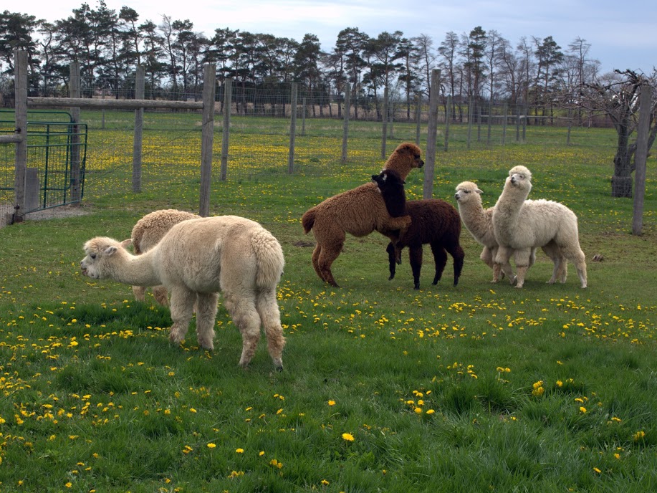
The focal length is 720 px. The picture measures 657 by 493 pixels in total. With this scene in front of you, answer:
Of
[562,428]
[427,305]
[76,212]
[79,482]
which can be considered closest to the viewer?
[79,482]

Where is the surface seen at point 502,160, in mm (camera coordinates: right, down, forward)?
(7322, -3631, 30129)

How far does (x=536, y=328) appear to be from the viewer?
24.3 feet

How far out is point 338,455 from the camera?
13.8ft

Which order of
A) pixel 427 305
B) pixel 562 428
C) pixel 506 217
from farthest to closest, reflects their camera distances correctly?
1. pixel 506 217
2. pixel 427 305
3. pixel 562 428

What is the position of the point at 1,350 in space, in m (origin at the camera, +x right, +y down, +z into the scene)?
(-2.65, 0.84, 5.79)

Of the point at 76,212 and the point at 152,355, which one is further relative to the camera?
the point at 76,212

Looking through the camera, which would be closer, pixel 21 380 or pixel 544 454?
pixel 544 454

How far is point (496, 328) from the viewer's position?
7458 mm

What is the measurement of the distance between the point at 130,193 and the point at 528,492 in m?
15.4

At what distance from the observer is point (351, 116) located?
24.5m

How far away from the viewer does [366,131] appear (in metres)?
25.1

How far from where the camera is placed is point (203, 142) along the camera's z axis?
11.1m

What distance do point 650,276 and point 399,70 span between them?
164 ft

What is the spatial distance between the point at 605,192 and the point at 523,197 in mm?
11290

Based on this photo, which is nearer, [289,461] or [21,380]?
[289,461]

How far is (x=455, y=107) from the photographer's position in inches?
2265

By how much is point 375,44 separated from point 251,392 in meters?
54.6

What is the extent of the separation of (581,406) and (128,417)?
3017 millimetres

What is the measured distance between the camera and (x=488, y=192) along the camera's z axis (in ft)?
64.0

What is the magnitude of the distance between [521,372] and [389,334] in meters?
1.60

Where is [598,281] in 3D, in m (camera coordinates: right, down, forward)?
(4.09, 0.54, 10.86)

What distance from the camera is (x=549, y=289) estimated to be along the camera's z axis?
34.3ft
